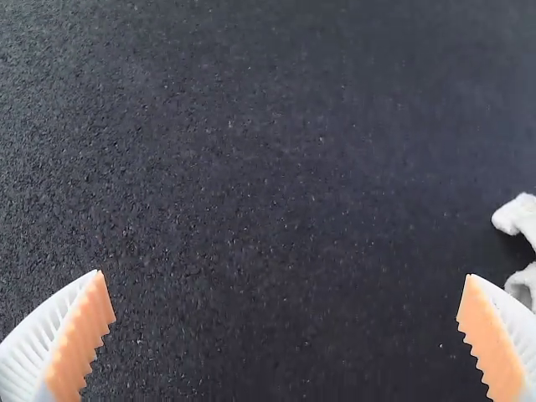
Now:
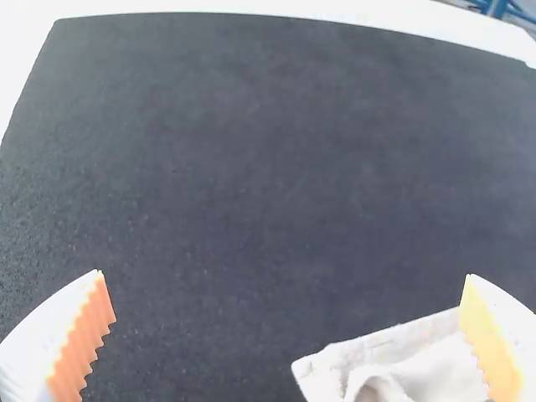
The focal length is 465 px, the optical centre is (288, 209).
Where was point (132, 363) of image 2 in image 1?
[213, 181]
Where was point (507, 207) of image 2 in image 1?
out of view
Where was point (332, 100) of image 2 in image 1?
out of view
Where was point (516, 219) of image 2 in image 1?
out of view
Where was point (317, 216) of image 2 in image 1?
[474, 37]
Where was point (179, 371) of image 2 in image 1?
[298, 201]
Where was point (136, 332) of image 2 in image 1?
[227, 128]
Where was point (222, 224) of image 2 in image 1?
[361, 12]
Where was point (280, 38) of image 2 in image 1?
out of view
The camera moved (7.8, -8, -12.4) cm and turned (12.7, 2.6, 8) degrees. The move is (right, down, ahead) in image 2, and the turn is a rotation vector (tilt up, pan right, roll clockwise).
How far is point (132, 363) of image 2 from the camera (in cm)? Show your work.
In image 1: (213, 181)
Lens distortion: too large to triangulate
Depth by eye ≈ 30.8 cm
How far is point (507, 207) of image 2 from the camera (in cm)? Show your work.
In image 1: out of view, so can't triangulate
Depth by eye ≈ 50.8 cm
